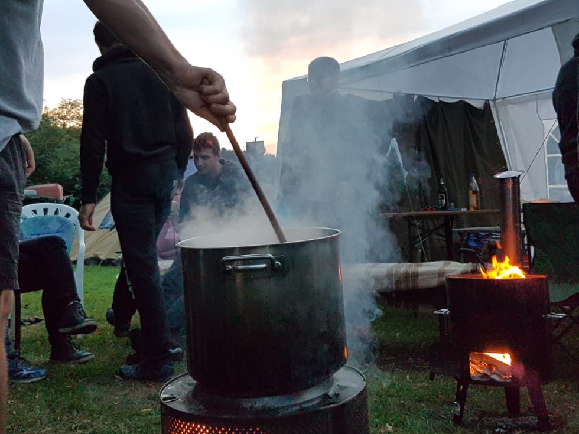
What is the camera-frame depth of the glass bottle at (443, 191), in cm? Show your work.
Edges: (442, 176), (442, 210)
Physical size across the line of sight ≈ 38.8 cm
Size in pixels = 210 - 176 = 34 px
Focal length ≈ 600 px
Distance = focal length * physical size / size in pixels = 600 * 38.8 / 34 = 684.7 cm
